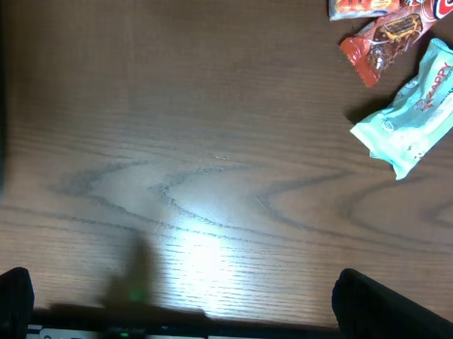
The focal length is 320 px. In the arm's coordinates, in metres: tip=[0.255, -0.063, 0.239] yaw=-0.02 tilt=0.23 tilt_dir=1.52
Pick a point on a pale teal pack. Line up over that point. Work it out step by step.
Pale teal pack: pixel (400, 131)
Spot straight below the gripper: (179, 153)
Offset right in the picture ≈ 0.205 m
Offset up in the picture ≈ 0.030 m
Picture right, in the arm's axes = (cos(yaw), sin(yaw)) = (cos(-0.02), sin(-0.02)) = (1.000, -0.020)
Picture up, in the arm's axes = (-sin(yaw), cos(yaw)) = (0.020, 1.000)
Move = offset right · picture right + offset up · picture up = 0.205 · (1.000, -0.020) + 0.030 · (0.020, 1.000) = (0.206, 0.026) m
Goal = tip + move = (0.255, -0.063) + (0.206, 0.026) = (0.461, -0.037) m
Length of the move = √(0.206² + 0.026²) = 0.208 m
Lined up to begin with (within 0.02 m)? 0.208 ≥ 0.02, so no
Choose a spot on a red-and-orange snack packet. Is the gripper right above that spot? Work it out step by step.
Red-and-orange snack packet: pixel (372, 48)
Spot straight below the gripper: (179, 153)
Offset right in the picture ≈ 0.181 m
Offset up in the picture ≈ 0.106 m
Picture right, in the arm's axes = (cos(yaw), sin(yaw)) = (cos(-0.02), sin(-0.02)) = (1.000, -0.020)
Picture up, in the arm's axes = (-sin(yaw), cos(yaw)) = (0.020, 1.000)
Move = offset right · picture right + offset up · picture up = 0.181 · (1.000, -0.020) + 0.106 · (0.020, 1.000) = (0.183, 0.102) m
Goal = tip + move = (0.255, -0.063) + (0.183, 0.102) = (0.438, 0.039) m
Length of the move = √(0.183² + 0.102²) = 0.210 m
Lined up (within 0.02 m)? 0.210 ≥ 0.02, so no
